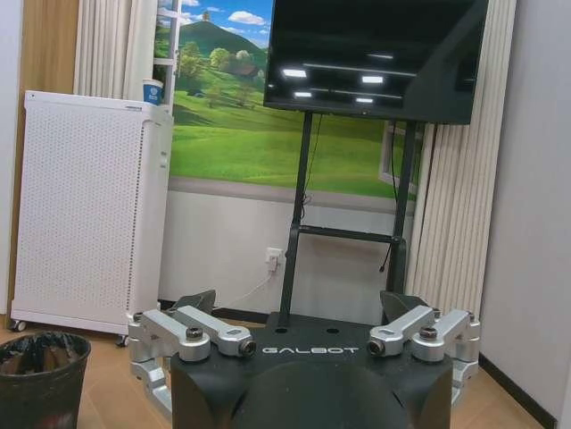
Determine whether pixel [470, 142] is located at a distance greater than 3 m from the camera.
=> no
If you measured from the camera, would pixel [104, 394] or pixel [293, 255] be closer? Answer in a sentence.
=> Pixel [104, 394] is closer to the camera.
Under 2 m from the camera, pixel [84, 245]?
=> yes
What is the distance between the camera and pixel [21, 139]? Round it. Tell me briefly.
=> Looks like 1.5 m.
